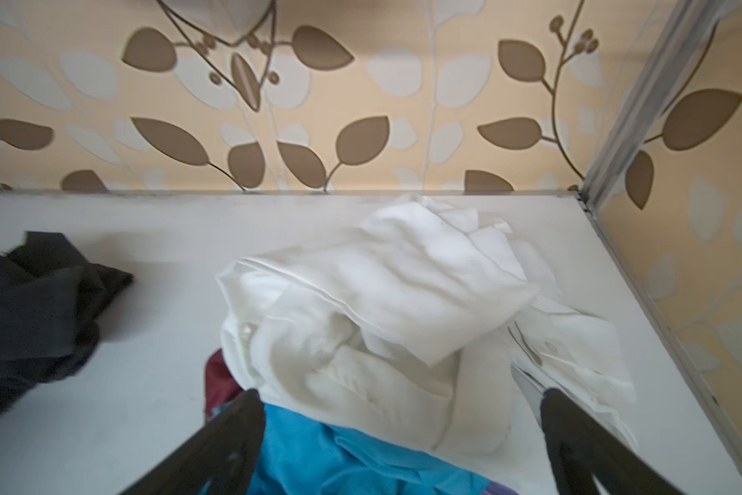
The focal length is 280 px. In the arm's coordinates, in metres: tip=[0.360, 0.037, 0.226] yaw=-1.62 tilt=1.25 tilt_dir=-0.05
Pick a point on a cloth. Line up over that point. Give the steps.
Cloth: at (74, 295)
Where the gripper would land: (394, 471)
Error right in the picture ~ -0.326 m
Error up in the picture ~ 0.139 m
Picture right, in the arm's axes = (cos(yaw), sin(yaw)) = (cos(-1.62), sin(-1.62)) = (-0.049, -0.999)
Picture up, in the arm's axes = (-sin(yaw), cos(yaw)) = (0.999, -0.049)
Move = error right * picture right + error up * picture up = -0.326 * (-0.049, -0.999) + 0.139 * (0.999, -0.049) = (0.155, 0.319) m
New position = tip + move = (0.360, 0.037) + (0.155, 0.319) = (0.515, 0.356) m
Distance to move = sqrt(0.155**2 + 0.319**2) = 0.355 m
Lined up before moving (within 0.02 m)? 0.355 >= 0.02, so no
